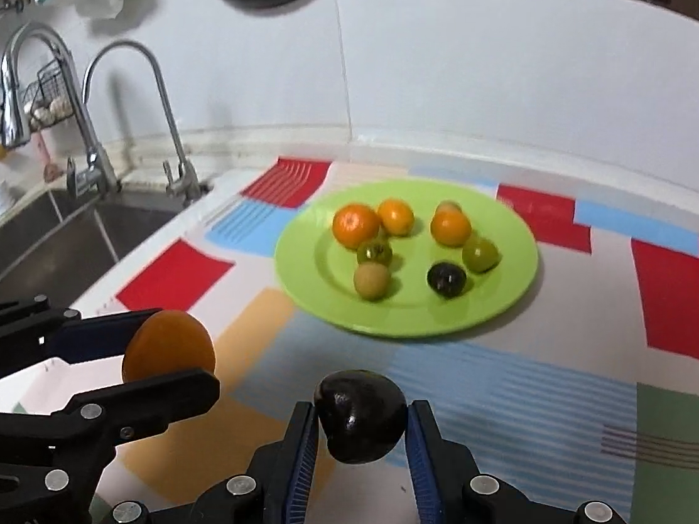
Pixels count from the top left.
1. depth check: moving the green plate seen at x=513, y=285 to the sink seen at x=42, y=241, does it go closer to the camera or farther from it?
Farther
2. Using the sink seen at x=42, y=241 as the anchor, say whether the orange seen at x=169, y=347 is right or left of it in the image.
Right
3. relative to the sink seen at x=42, y=241, is the dark plum left or right in the picture?
Right
4. Would you say the orange seen at x=169, y=347 is farther from the viewer than the green plate seen at x=513, y=285, or closer to the viewer?
Closer
5. The dark plum is staying where it is; to get the green plate seen at x=513, y=285 there, must it go farther from the camera or closer to it?
Closer
